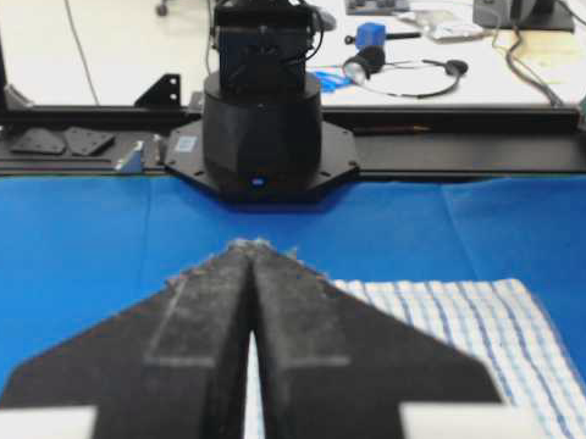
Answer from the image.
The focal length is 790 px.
depth to pixel 576,368: 556 mm
spatial distance pixel 336,148 to pixel 576,368: 333 mm
estimated depth of pixel 336,148: 794 mm
camera range to pixel 36,120: 862 mm
distance from camera to pixel 98,168: 790 mm
lens-to-pixel 298,51 distance: 683 mm
relative depth pixel 261,14 wrt pixel 567,428: 589 mm
